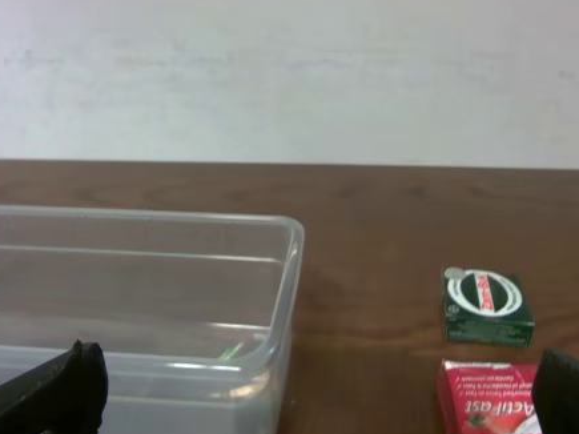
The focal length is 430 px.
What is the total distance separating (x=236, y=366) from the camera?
0.647 ft

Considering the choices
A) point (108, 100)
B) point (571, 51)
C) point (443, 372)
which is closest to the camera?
point (443, 372)

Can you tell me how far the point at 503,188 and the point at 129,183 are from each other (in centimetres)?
48.2

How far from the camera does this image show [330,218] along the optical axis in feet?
1.574

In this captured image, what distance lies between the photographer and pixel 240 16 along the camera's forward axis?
20.59 inches

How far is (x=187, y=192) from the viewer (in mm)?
546

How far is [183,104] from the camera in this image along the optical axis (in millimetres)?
587

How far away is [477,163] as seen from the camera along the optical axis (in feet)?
1.910

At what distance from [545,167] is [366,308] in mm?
391

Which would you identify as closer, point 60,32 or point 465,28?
point 465,28

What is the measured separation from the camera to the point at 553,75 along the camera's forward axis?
515 millimetres

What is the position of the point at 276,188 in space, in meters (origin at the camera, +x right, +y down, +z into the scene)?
(-0.016, -0.036, 0.549)

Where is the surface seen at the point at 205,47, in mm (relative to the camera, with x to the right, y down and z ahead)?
(-103, -210, 546)

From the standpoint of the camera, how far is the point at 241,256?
1.012 feet

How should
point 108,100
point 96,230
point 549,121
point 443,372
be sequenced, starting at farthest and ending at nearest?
point 108,100 → point 549,121 → point 96,230 → point 443,372

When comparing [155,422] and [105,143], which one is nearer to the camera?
[155,422]

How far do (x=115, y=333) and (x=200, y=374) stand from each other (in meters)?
0.172

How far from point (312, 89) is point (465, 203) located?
23.9 centimetres

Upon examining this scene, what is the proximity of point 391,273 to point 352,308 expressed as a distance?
61 mm

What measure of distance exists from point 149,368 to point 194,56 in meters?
0.448

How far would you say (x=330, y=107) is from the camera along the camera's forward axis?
1.854 feet

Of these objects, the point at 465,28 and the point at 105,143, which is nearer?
the point at 465,28

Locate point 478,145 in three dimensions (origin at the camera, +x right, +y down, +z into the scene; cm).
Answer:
(25.7, -9.7, 56.9)
